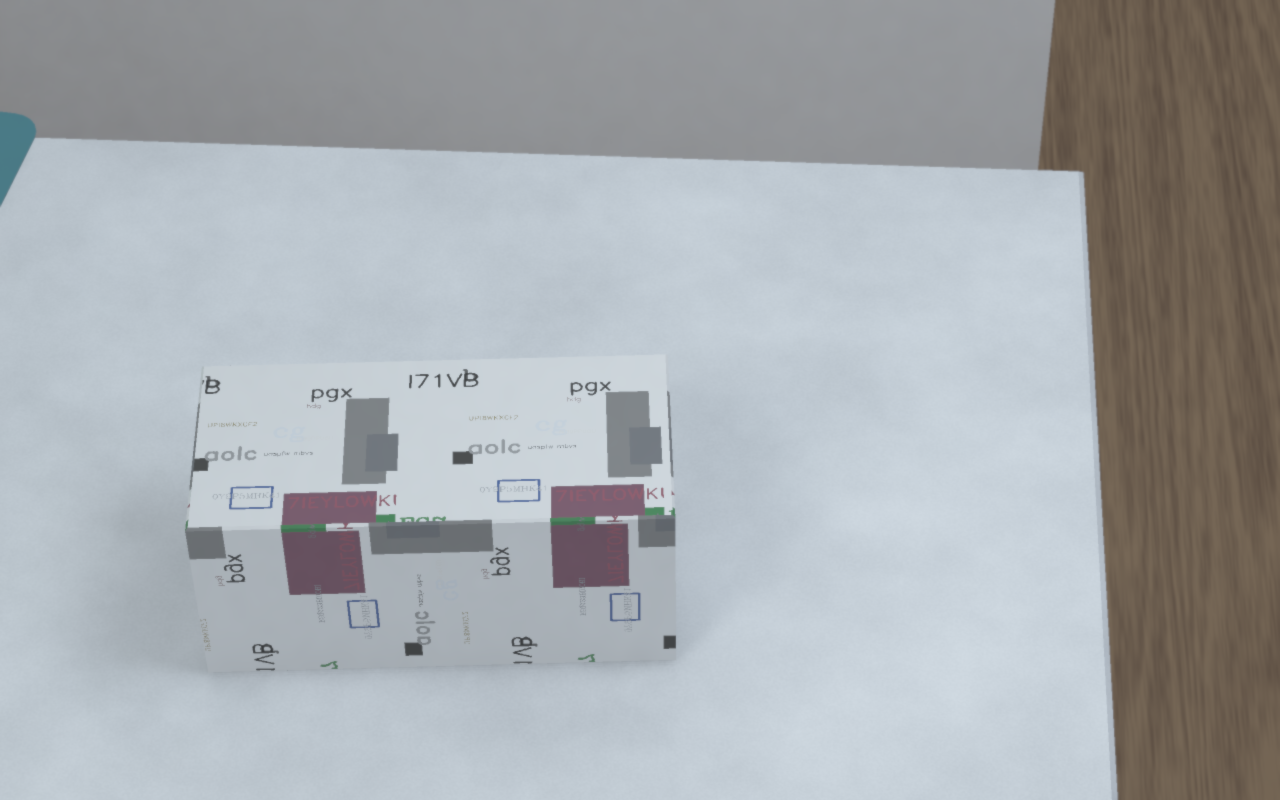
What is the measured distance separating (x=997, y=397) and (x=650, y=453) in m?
0.159

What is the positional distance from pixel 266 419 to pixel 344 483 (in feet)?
0.121

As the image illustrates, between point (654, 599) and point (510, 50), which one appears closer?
point (654, 599)

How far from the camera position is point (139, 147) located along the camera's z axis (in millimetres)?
1155

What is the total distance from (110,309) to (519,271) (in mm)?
141

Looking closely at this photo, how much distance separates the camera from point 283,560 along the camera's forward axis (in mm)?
942

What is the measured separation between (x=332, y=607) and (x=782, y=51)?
1.931ft

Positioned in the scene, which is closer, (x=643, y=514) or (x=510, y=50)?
(x=643, y=514)

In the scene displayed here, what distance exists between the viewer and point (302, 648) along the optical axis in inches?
38.21

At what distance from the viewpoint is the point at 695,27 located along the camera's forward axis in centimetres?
147.1

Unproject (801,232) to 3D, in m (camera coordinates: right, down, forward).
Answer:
(0.057, -0.059, 1.118)

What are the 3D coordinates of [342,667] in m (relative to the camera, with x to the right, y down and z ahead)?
(-0.091, 0.082, 0.977)

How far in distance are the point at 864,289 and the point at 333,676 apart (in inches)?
9.55

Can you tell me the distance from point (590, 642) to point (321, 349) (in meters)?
0.168

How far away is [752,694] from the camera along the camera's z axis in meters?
0.970

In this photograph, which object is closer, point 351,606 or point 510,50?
point 351,606

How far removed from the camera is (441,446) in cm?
95.5

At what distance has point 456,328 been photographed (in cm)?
108.5

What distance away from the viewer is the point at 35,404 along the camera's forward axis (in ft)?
3.483

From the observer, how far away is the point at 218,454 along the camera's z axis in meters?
0.953

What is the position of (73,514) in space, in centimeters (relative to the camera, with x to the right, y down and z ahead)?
(-18.2, 3.7, 102.6)
